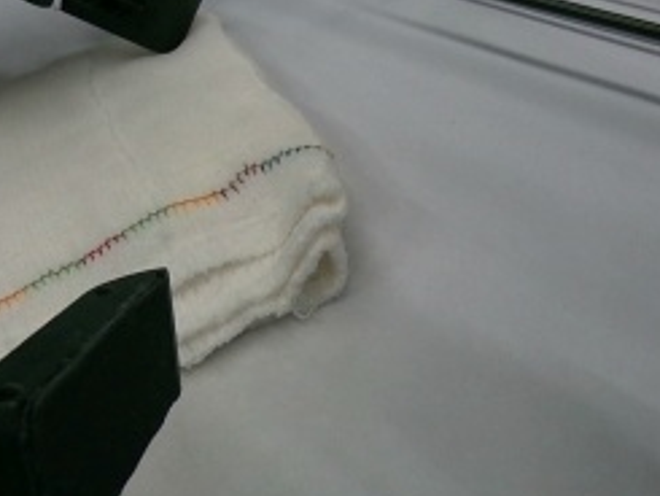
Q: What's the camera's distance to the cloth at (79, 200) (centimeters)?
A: 19.7 centimetres.
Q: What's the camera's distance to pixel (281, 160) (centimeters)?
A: 16.8 centimetres.
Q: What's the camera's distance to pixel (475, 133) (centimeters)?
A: 17.4 centimetres.
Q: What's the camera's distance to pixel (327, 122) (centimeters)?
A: 19.2 centimetres.
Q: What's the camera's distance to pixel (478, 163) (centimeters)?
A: 16.7 centimetres.
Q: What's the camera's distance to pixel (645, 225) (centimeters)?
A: 14.2 centimetres.
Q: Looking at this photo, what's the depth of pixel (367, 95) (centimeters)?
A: 19.4 centimetres.
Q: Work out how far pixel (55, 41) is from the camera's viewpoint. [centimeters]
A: 26.1 centimetres.
